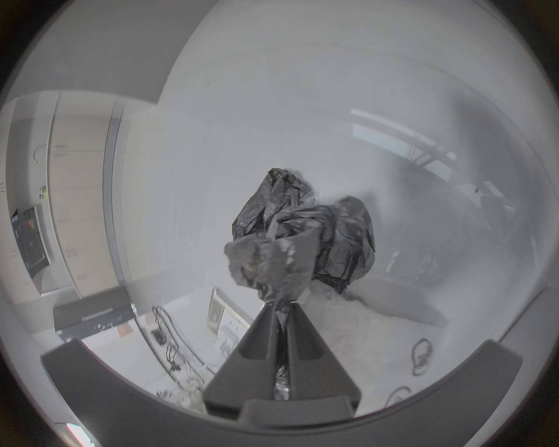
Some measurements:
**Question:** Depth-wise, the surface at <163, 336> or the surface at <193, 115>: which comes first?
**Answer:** surface at <193, 115>

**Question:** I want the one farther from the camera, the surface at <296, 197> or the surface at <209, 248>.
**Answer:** surface at <209, 248>

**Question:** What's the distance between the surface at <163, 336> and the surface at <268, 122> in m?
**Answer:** 1.021

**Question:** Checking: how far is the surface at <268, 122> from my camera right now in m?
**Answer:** 0.122

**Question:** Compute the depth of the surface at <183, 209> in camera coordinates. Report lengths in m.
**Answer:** 0.208

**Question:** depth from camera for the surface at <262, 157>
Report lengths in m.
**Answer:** 0.130

